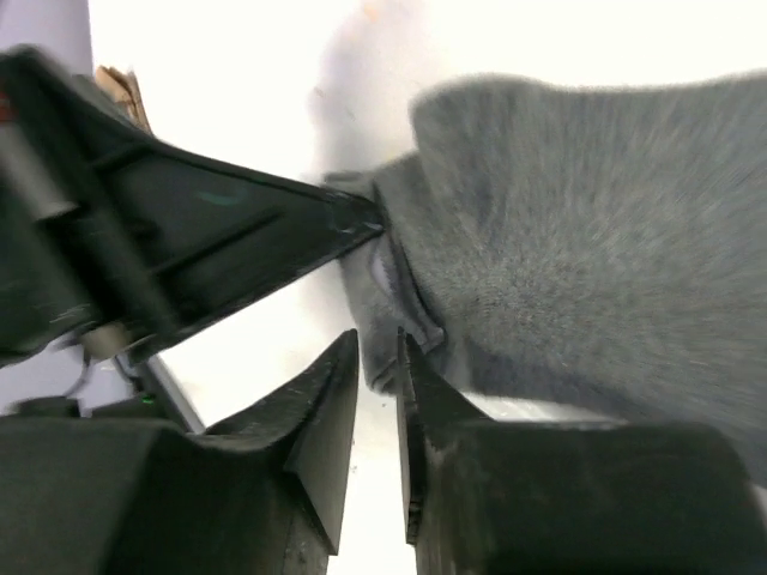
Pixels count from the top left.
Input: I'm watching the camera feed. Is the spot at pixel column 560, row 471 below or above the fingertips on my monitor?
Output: below
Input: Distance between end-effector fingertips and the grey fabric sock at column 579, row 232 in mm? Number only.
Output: 68
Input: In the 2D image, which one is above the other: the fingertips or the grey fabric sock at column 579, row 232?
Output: the grey fabric sock at column 579, row 232
